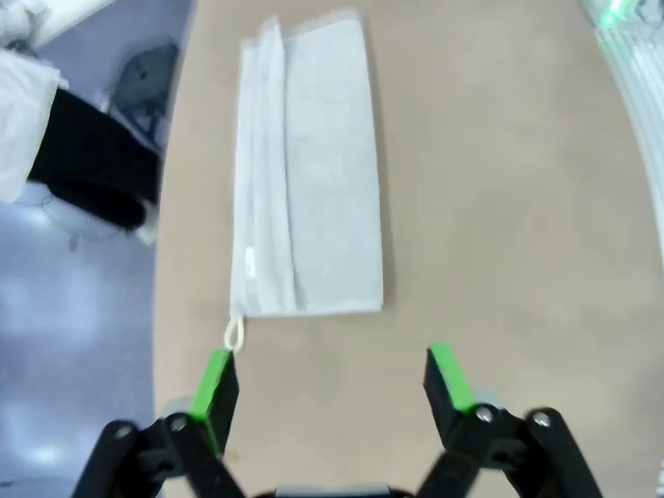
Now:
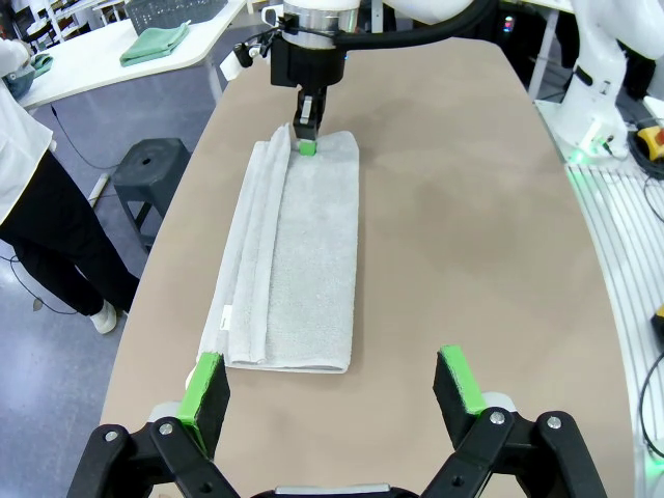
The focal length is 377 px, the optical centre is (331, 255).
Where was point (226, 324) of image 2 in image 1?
[252, 270]
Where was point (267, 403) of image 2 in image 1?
[305, 349]
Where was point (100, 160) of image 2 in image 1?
[98, 83]
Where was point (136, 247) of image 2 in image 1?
hidden
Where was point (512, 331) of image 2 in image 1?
[553, 248]
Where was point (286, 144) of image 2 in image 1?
[279, 47]
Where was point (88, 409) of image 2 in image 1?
[145, 330]
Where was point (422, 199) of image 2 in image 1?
[444, 94]
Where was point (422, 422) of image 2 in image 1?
[462, 355]
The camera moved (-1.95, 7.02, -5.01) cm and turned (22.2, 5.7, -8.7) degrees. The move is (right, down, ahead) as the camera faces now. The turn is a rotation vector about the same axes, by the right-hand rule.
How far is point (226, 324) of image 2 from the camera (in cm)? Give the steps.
Match in image 1: (252, 270)
Lens distortion: small
With the camera's turn undone = (252, 270) rotated by (-22.2, -5.7, 8.7) degrees = (189, 411)
Shift in y = 411 − 324 = 87 px
Pixels from centre = 411 − 255 = 156 px
Depth = (focal length × move down − pixels from centre × move ahead) ÷ shift = (377 × 7.02 − 156 × (-5.01)) ÷ 87 = (2646.54 − (-781.56)) ÷ 87 = 3428.1 ÷ 87 = 39.4 cm
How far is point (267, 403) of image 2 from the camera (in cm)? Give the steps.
Match in image 1: (305, 349)
Lens distortion: too large to triangulate
Depth ≈ 35.2 cm
